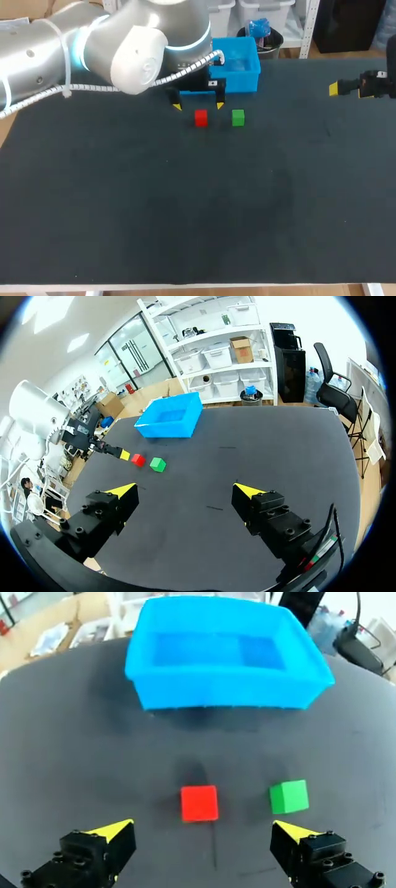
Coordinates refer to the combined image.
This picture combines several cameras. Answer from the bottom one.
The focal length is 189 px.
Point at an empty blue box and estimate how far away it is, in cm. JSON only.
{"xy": [226, 660], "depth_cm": 25.0}
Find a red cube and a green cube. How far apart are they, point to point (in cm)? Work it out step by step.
Red cube: at (199, 801), depth ≈ 15.9 cm
Green cube: at (290, 796), depth ≈ 16.7 cm
Gap in the image plane ≈ 8.8 cm
Depth gap = 16.7 - 15.9 = 0.8 cm
Straight-line distance = √(gap in the image plane² + depth gap²) = √(8.8² + 0.8²) = 8.8 cm
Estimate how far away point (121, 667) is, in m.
0.23
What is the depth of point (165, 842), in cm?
17.0
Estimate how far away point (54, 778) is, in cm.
17.5
